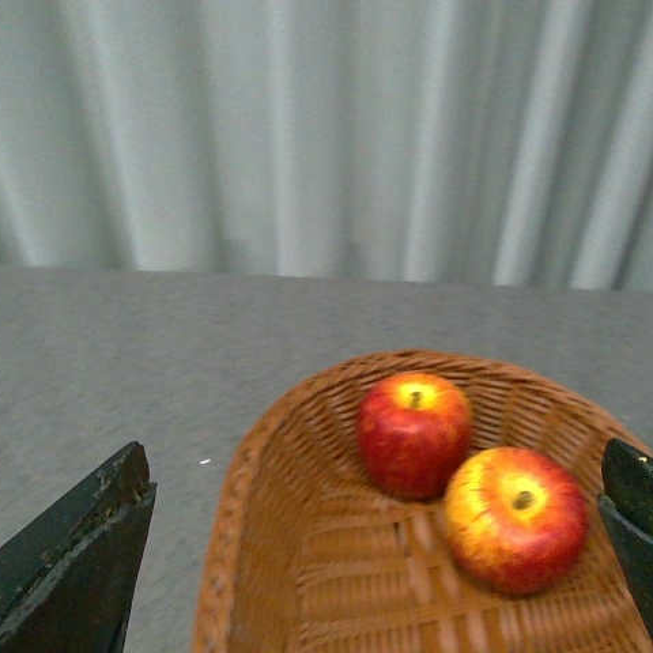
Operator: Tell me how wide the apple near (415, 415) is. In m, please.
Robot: ~0.066 m
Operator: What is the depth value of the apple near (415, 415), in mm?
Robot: ~308 mm
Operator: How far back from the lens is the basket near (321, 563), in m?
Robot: ~0.308 m
